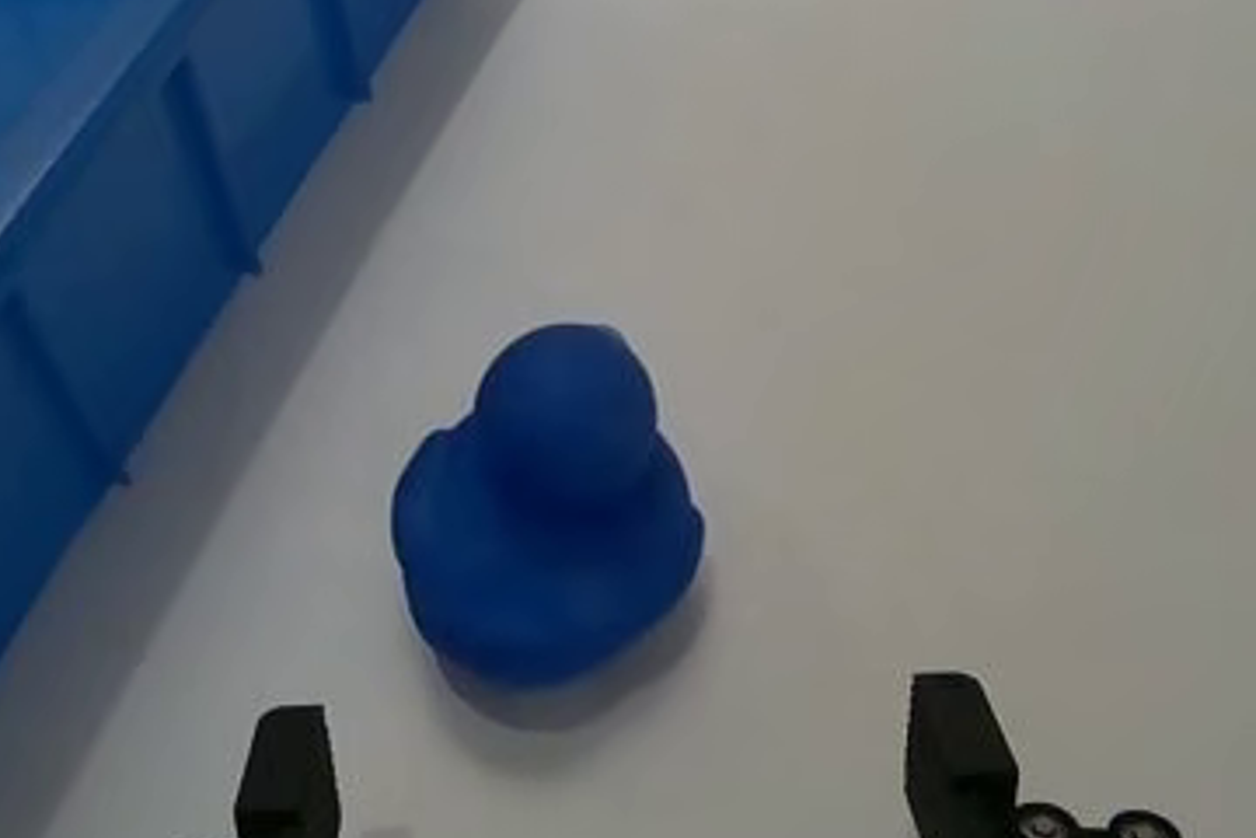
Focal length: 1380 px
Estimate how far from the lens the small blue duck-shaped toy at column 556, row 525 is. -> 19.9 cm.
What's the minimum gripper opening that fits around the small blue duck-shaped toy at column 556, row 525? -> 4.5 cm.
